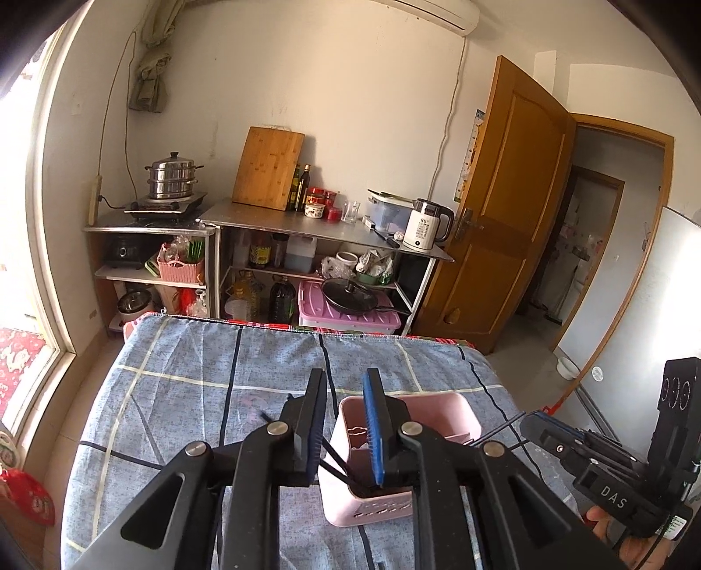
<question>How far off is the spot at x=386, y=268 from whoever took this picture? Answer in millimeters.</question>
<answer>1596</answer>
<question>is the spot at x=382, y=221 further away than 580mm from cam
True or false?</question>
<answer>True.</answer>
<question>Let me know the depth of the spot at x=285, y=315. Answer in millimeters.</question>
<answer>1621</answer>
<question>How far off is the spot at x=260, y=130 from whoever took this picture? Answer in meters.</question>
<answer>1.165</answer>
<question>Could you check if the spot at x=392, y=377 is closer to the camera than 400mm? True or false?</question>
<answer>False.</answer>
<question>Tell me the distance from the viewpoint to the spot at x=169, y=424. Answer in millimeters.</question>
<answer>285</answer>
